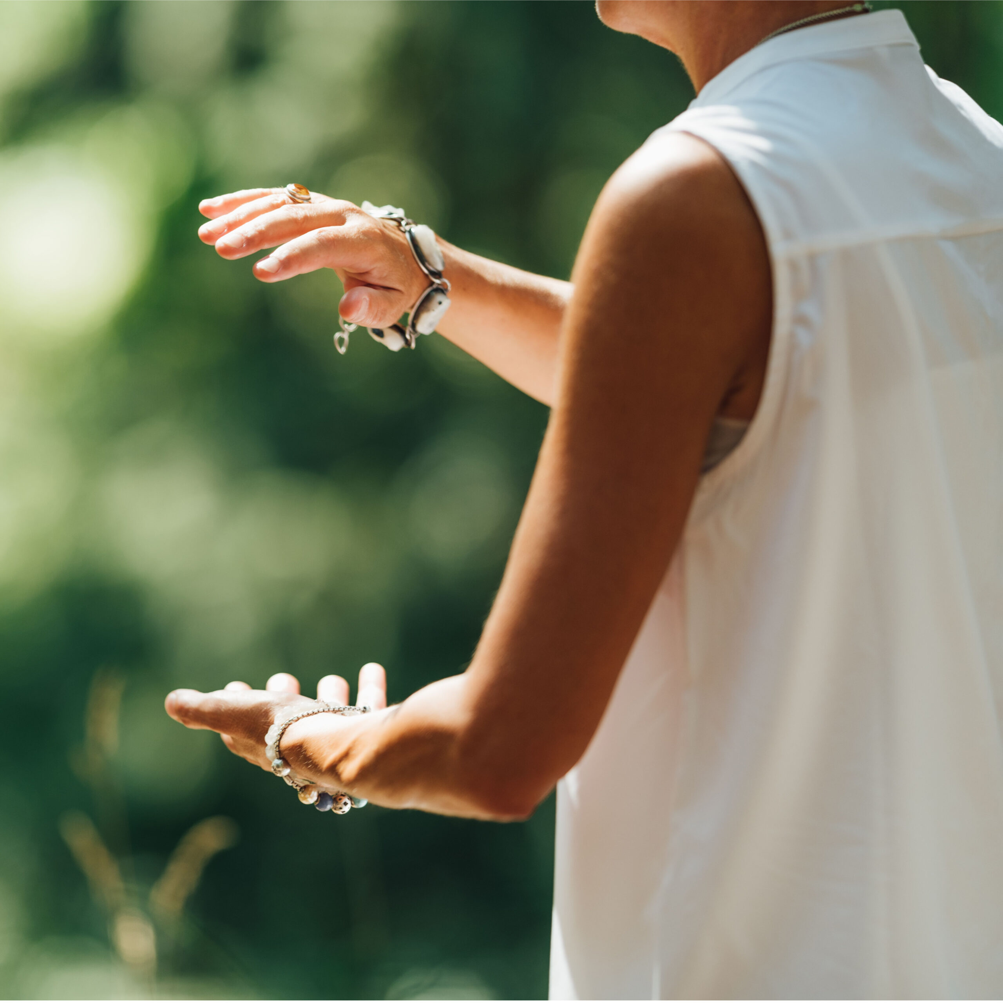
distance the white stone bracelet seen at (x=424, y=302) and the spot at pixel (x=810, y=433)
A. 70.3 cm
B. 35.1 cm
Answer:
B
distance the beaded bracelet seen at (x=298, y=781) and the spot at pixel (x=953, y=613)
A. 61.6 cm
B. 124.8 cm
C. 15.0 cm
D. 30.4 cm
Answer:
D
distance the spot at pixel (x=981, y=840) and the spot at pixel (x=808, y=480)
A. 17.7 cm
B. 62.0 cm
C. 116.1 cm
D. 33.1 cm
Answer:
A
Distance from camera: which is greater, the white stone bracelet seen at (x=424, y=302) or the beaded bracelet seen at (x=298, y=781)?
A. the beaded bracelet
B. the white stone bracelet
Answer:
B
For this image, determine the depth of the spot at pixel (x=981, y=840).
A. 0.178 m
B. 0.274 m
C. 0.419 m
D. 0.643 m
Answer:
D
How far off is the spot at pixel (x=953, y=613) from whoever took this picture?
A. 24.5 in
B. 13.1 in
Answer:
A
